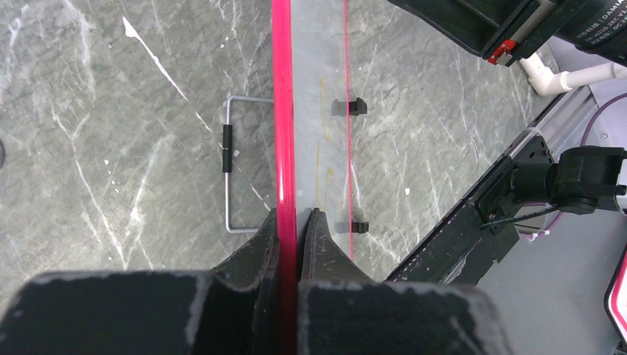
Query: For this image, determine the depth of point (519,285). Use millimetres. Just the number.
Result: 543
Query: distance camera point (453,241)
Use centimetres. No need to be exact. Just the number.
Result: 48
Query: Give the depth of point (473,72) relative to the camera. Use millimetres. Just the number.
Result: 511
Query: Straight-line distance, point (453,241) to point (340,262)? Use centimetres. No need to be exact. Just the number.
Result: 45
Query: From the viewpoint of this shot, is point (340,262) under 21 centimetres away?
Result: Yes.
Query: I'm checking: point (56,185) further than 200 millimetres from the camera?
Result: Yes.
